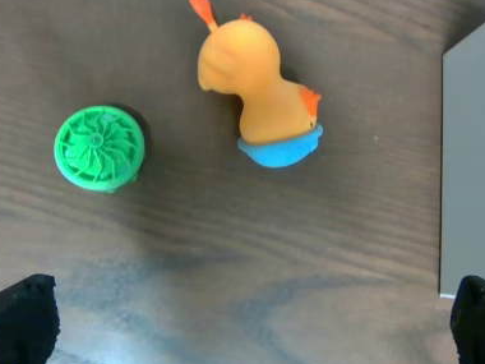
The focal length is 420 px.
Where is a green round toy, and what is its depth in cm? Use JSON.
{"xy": [100, 137], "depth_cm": 24.4}
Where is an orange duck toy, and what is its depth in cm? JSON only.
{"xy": [239, 59], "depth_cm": 25.0}
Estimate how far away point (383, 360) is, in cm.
26.8
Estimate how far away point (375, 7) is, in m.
0.334
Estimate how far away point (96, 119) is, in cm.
24.8
